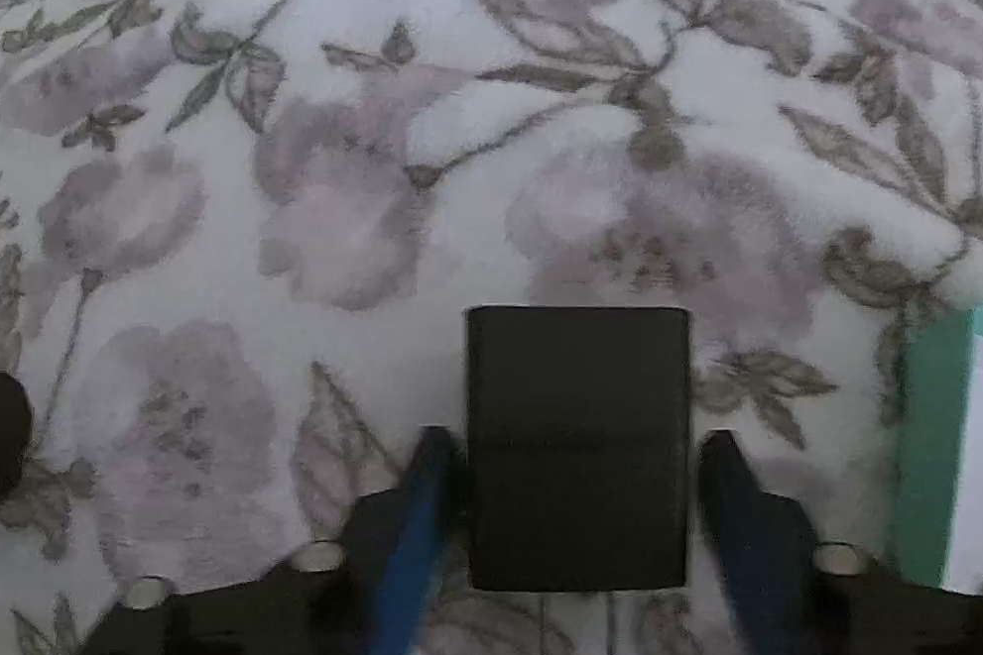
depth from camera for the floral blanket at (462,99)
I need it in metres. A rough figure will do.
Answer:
0.16 m
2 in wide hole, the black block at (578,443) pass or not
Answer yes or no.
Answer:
yes
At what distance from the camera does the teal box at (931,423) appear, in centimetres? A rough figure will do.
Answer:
11 cm
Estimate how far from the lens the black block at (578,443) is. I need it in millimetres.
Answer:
102 mm
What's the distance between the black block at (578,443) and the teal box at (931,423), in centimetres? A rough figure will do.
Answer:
8 cm
